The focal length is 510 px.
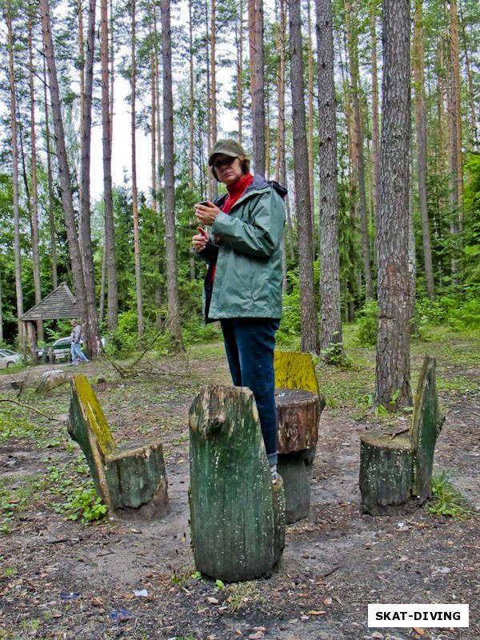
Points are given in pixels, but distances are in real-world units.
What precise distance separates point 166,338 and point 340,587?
12.4 m

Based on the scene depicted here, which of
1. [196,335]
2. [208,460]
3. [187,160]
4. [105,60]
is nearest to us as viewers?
[208,460]

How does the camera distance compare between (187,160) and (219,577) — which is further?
(187,160)

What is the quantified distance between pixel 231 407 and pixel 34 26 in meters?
25.3

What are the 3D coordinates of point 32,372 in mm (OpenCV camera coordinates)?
(-5929, 1497, 14484)

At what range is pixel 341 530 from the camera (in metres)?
3.17

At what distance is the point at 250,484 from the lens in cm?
243

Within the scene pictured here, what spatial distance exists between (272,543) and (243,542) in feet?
0.50

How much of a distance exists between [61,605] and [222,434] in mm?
1090

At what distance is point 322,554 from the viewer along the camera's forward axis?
2.84 metres

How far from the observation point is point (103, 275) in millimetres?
29047

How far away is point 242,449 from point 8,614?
4.22 feet

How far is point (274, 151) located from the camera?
3828cm

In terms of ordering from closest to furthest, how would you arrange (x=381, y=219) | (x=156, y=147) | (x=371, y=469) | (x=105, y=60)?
(x=371, y=469) → (x=381, y=219) → (x=105, y=60) → (x=156, y=147)

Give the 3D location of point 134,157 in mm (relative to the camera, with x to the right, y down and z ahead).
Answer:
(-4768, -7378, 22984)

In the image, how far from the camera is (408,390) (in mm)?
5973

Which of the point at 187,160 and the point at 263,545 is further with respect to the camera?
the point at 187,160

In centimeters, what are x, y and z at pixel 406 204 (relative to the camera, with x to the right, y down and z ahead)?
(195, -135, 594)

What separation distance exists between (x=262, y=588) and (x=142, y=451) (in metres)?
1.30

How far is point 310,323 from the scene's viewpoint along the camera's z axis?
10953mm

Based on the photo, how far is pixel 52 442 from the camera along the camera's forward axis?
5742 millimetres

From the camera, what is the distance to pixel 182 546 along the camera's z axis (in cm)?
299

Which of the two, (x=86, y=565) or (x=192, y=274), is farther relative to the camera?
(x=192, y=274)
